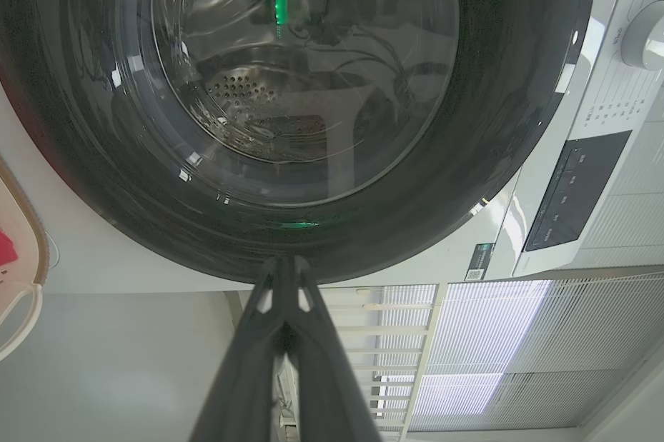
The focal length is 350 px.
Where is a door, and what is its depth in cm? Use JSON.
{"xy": [469, 161], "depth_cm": 33.3}
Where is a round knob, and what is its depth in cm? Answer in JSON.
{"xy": [656, 31], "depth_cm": 28.9}
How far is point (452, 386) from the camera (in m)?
2.17
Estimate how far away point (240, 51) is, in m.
0.35
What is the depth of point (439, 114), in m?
0.33
